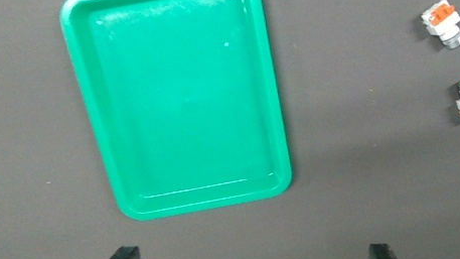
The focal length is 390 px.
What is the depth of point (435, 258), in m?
0.67
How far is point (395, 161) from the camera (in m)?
0.62
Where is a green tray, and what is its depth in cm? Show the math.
Location: (171, 53)
Edge pixels: (88, 111), (274, 77)
Apparent size = sqrt((274 - 88)^2 + (111 - 77)^2) = 189 px
Physical size: about 26.4 cm
Depth = focal length * physical size / apparent size = 390 * 26.4 / 189 = 54.5 cm
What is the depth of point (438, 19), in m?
0.54
